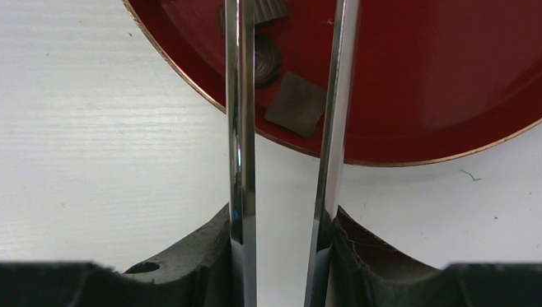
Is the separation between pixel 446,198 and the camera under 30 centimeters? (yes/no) Yes.
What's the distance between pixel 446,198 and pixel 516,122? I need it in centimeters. My estimate is 6.4 centimeters.
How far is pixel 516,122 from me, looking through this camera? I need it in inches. Maybe 7.7 inches.
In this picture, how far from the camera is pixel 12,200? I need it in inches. 8.4 inches or so.
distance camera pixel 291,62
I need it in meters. Estimated at 0.195 meters.
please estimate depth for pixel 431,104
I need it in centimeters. Approximately 20.7 centimeters.
